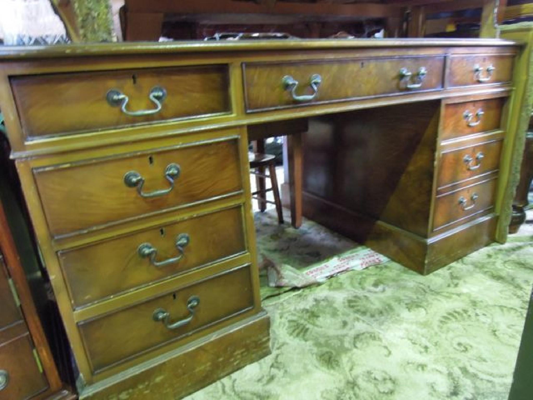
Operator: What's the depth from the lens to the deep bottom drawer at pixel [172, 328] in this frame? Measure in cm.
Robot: 91.2 centimeters
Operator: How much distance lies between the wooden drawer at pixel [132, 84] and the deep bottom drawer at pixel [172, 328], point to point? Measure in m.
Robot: 0.501 meters
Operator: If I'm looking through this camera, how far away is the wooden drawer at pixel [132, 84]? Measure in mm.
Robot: 780 millimeters
